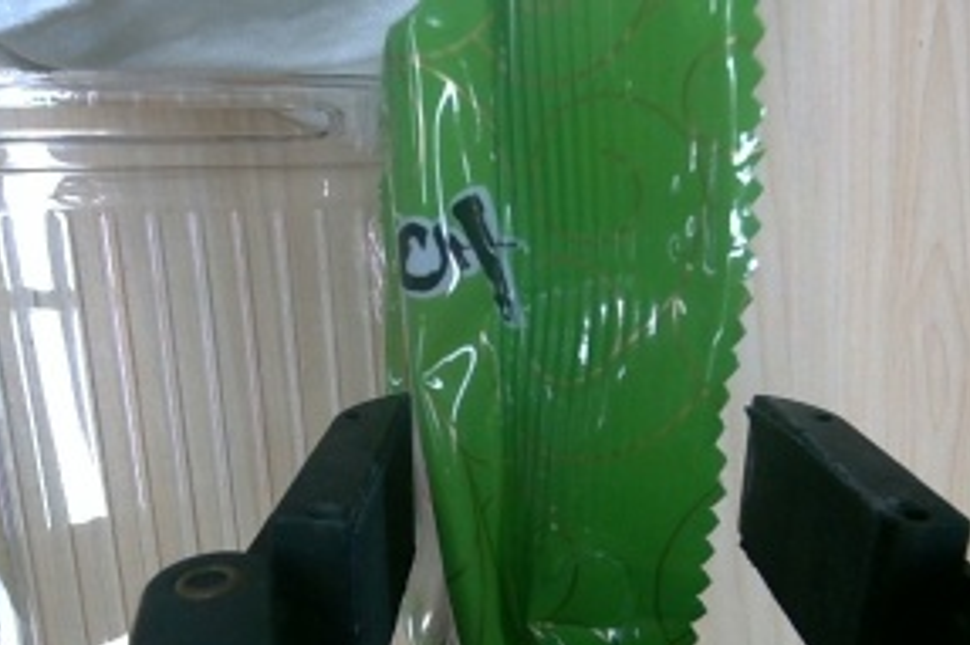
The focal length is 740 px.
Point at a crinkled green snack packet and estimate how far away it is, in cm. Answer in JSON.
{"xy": [572, 109], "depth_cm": 6.9}
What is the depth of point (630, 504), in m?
0.074
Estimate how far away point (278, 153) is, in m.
0.188
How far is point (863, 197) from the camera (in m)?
0.228
